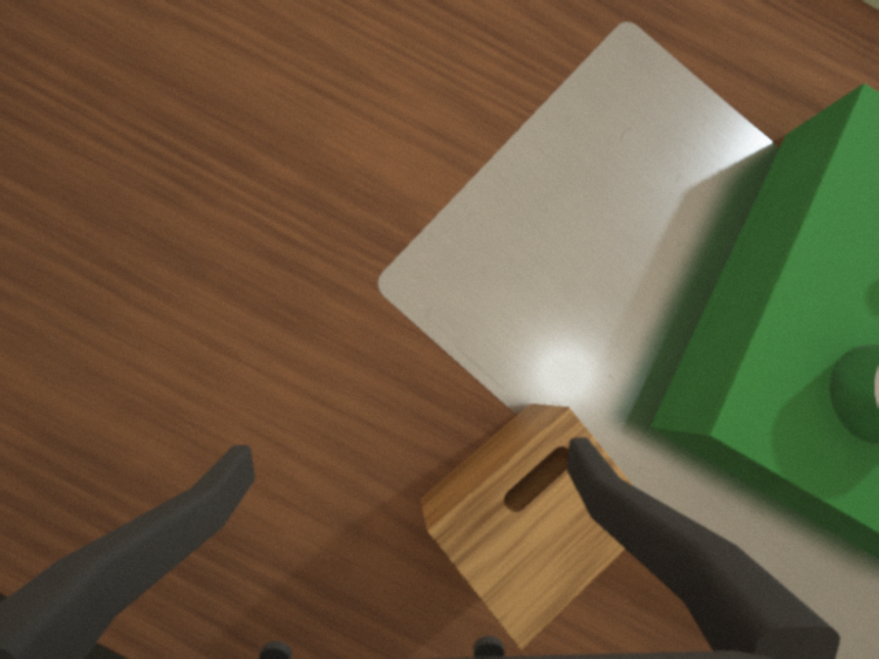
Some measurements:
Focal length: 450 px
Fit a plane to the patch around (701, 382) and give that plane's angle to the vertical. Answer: ~0°
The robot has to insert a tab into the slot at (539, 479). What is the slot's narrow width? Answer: ~1.0cm
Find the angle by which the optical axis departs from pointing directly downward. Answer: ~9°
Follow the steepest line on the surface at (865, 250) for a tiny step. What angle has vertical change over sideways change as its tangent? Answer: ~0°
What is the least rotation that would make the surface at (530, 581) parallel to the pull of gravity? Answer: ~90°
